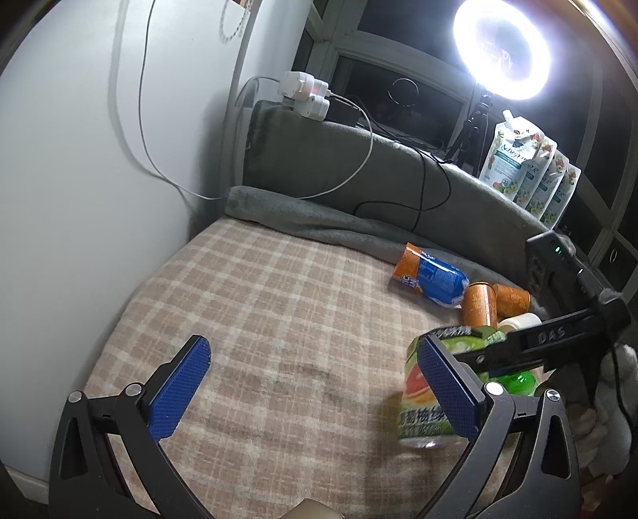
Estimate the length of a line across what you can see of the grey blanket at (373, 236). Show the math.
Real size ~ 6.4 cm
Edges: (368, 255), (378, 221)
Size in the image = sqrt((378 - 368)**2 + (255 - 221)**2) = 35 px
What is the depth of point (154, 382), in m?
0.067
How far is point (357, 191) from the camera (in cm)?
41.7
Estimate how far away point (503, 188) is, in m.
0.440
